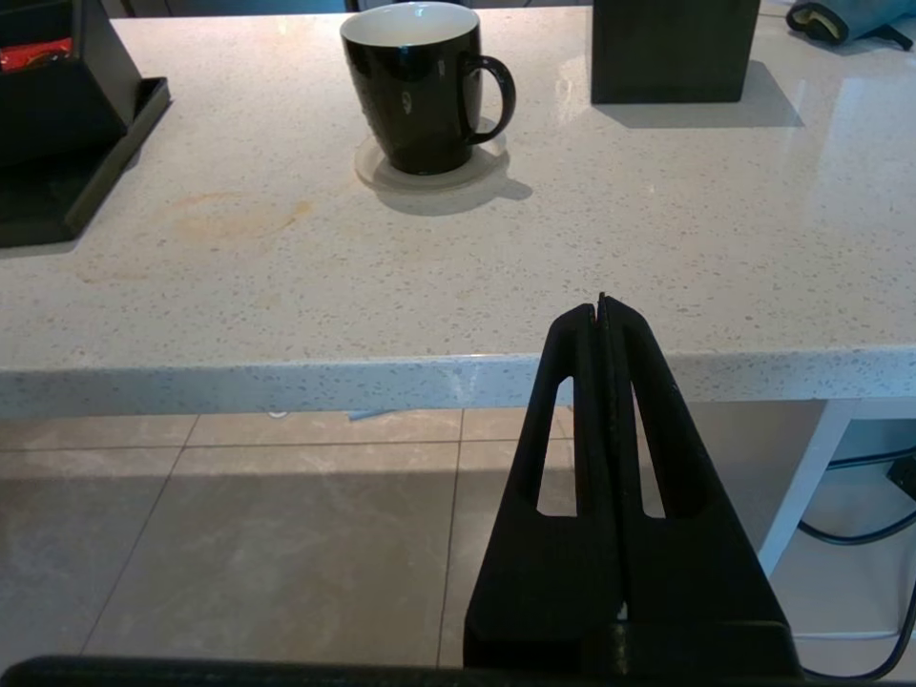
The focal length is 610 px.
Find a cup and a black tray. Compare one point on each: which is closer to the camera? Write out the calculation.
Cup: at (415, 58), depth: about 35.9 cm
Black tray: at (30, 203), depth: about 40.1 cm
Compare the depths: 35.9 < 40.1
Closer: cup
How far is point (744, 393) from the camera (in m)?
0.310
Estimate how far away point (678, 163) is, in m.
0.408
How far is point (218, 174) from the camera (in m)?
0.427
